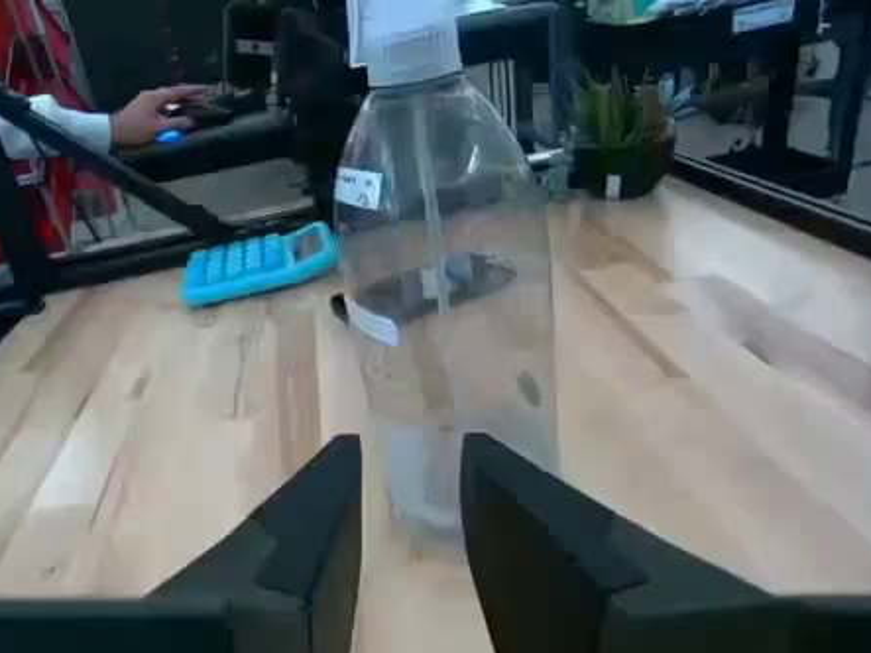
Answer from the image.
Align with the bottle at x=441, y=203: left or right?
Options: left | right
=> right
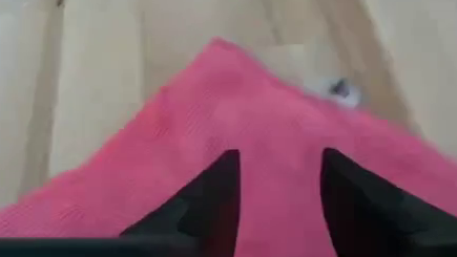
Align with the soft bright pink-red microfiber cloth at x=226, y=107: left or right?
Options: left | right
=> left
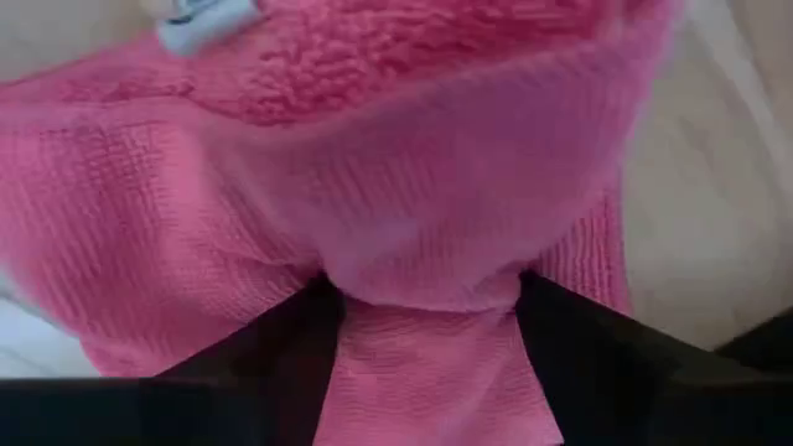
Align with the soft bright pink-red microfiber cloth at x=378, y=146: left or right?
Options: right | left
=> left
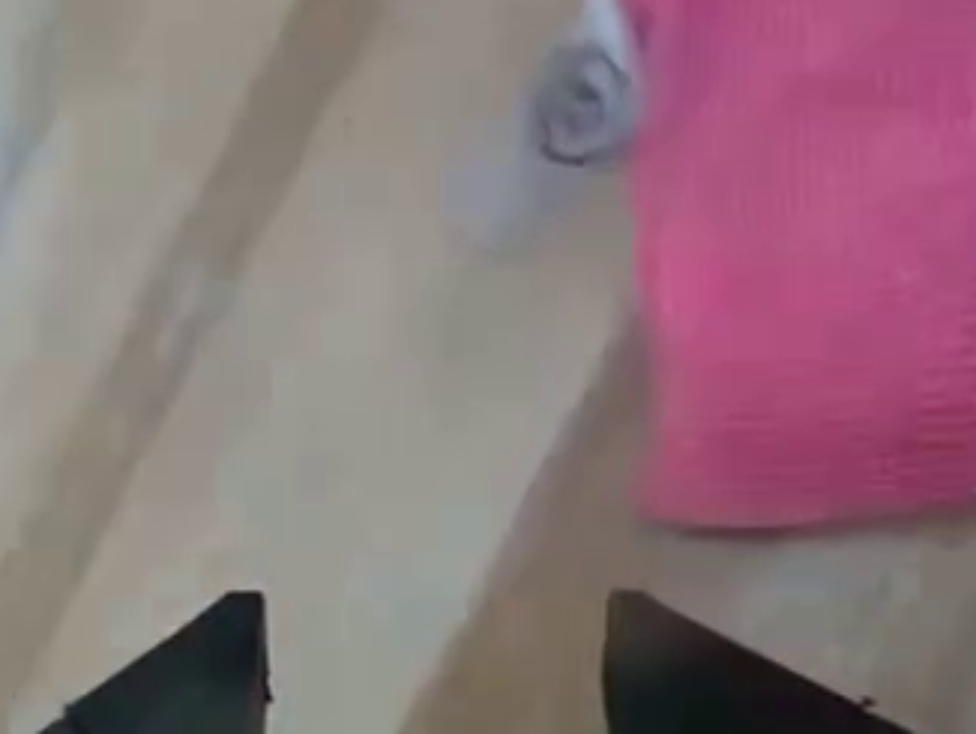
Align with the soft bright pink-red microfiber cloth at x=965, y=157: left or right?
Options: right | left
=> right
